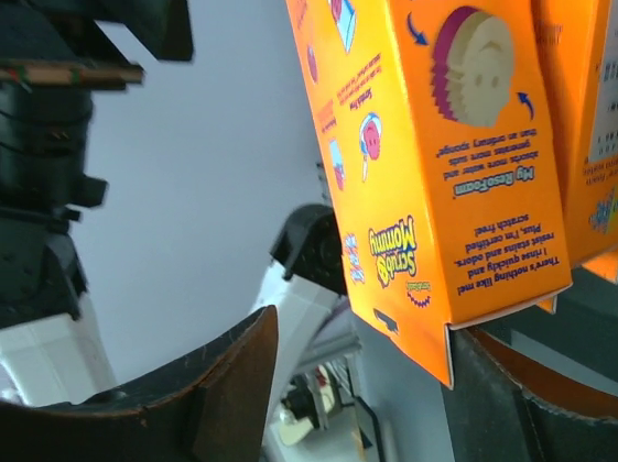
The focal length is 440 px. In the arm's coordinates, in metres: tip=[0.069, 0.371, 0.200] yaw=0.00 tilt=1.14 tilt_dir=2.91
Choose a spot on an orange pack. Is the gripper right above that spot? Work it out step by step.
Orange pack: at (427, 95)
Spot straight below the gripper: (396, 306)
Offset right in the picture ≈ 0.006 m
Offset up in the picture ≈ 0.075 m
Picture right, in the arm's axes = (cos(yaw), sin(yaw)) = (cos(0.00), sin(0.00)) = (1.000, 0.000)
Picture up, in the arm's axes = (-sin(yaw), cos(yaw)) = (0.000, 1.000)
Move = offset right × picture right + offset up × picture up = 0.006 × (1.000, 0.000) + 0.075 × (0.000, 1.000) = (0.006, 0.075) m
Goal = tip + move = (0.069, 0.371) + (0.006, 0.075) = (0.075, 0.446) m
Distance to move = √(0.006² + 0.075²) = 0.075 m
Lined up (within 0.02 m)? 0.075 ≥ 0.02, so no
